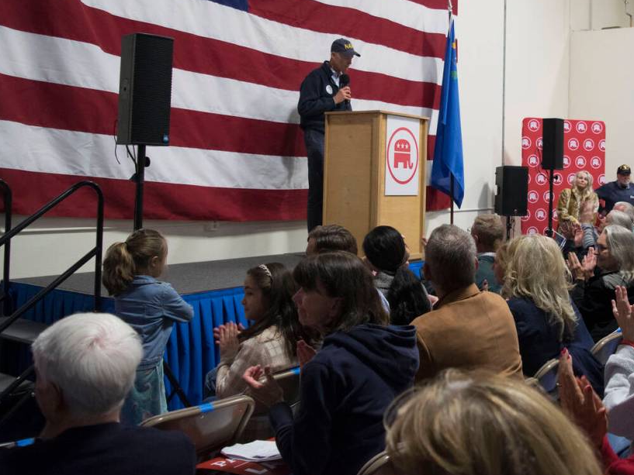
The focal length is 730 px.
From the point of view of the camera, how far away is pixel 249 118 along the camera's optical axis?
5.68m

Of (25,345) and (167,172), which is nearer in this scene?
(25,345)

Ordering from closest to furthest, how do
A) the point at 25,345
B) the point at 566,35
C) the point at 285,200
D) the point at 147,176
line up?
1. the point at 25,345
2. the point at 147,176
3. the point at 285,200
4. the point at 566,35

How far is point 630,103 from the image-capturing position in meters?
10.8

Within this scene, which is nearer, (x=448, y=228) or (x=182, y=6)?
(x=448, y=228)

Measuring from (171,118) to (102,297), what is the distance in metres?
1.82

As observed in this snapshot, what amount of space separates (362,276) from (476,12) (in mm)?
7516

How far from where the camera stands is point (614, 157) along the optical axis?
11017 mm

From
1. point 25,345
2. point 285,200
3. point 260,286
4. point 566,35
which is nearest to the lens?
point 260,286

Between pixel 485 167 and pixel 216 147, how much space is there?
4.63 m

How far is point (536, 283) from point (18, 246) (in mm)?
3028

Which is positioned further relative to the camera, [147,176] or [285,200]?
[285,200]

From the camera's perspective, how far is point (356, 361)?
5.90ft

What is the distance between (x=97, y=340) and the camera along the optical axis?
144 cm

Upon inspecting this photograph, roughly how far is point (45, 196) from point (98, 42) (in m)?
1.03

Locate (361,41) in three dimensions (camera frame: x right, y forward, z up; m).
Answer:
(0.41, 6.75, 1.82)

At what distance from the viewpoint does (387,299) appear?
9.90ft

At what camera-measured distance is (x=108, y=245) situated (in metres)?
4.93

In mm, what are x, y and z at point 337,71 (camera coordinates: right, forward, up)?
(162, 5850, 1330)

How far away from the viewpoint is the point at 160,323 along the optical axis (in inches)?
129

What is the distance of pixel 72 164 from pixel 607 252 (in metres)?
3.13

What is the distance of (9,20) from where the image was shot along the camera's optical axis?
13.6 ft

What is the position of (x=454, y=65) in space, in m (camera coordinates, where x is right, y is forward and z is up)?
(1.45, 7.67, 1.82)
